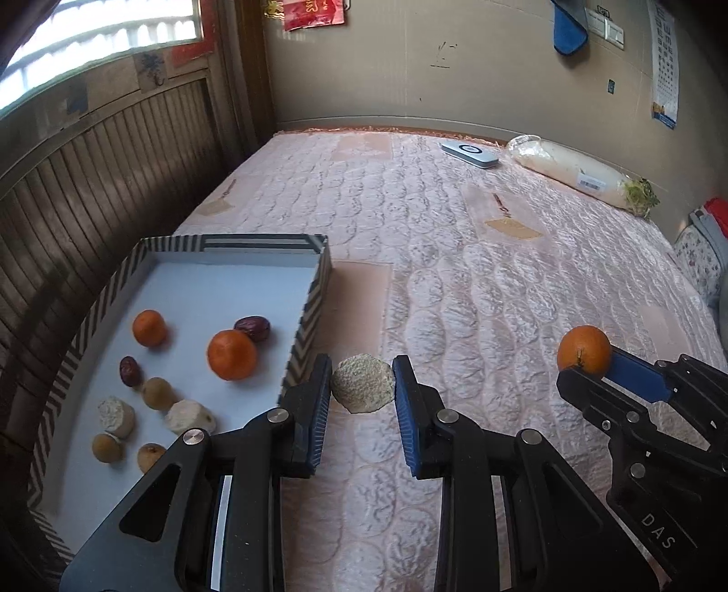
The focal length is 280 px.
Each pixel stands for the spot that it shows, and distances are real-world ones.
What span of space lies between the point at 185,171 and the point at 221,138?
146mm

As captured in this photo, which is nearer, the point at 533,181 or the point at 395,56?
the point at 533,181

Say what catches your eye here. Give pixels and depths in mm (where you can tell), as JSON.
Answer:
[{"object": "striped tray", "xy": [314, 292], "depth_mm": 188}, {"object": "pink quilted bed", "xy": [478, 283], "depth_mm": 233}, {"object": "wrapped white radish", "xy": [578, 176], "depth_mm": 342}, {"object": "wooden panelled wall", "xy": [91, 191]}]

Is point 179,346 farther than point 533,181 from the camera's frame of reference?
No

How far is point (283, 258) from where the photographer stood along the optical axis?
0.242 metres

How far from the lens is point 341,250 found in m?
0.263

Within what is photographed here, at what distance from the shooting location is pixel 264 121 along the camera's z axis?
0.634 m

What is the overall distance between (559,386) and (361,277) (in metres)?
0.174

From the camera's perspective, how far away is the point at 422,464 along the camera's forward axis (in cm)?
6.6

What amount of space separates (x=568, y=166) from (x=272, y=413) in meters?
0.536

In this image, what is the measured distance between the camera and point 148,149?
1.068 ft

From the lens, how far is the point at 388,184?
1.153 ft

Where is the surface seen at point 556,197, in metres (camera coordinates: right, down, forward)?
(0.317, -0.161, 0.350)

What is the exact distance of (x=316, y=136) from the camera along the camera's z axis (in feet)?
1.682

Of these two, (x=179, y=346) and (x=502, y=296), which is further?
(x=502, y=296)

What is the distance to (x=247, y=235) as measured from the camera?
0.749 ft

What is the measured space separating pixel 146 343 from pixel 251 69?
0.707m

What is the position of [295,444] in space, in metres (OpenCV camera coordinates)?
(-0.018, 0.042, 0.071)
